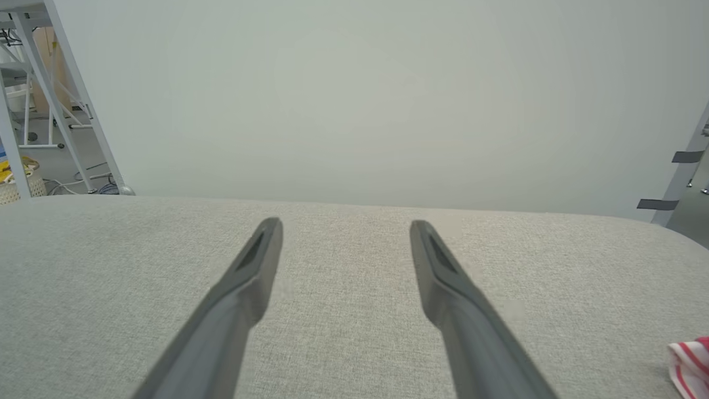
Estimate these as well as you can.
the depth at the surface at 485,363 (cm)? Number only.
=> 6.3
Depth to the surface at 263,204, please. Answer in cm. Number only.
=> 46.1
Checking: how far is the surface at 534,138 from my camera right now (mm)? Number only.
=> 573
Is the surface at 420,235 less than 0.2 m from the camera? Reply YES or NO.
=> YES
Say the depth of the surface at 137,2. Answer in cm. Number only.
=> 56.3
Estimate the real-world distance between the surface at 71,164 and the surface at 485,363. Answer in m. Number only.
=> 2.297
